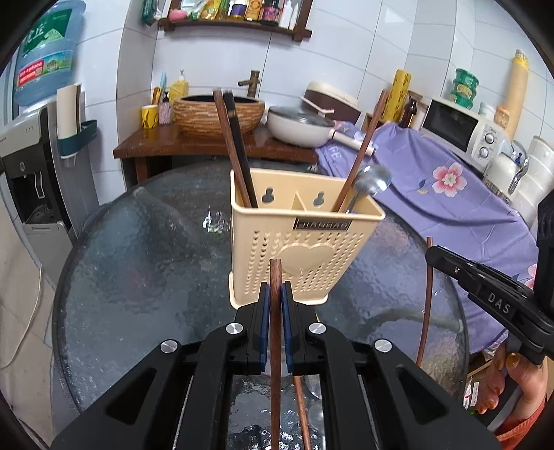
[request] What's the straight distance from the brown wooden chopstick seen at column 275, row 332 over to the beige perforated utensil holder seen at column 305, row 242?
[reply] 3.6 inches.
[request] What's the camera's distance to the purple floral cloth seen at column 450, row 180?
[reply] 24.6 inches.
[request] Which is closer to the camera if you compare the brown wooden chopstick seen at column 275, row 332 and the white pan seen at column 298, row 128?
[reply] The brown wooden chopstick.
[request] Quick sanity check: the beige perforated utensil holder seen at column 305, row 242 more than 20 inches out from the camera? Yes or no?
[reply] No.
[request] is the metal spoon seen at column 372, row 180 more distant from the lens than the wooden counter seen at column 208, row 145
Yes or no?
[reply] No.
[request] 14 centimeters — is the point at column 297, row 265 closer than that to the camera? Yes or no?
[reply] No.
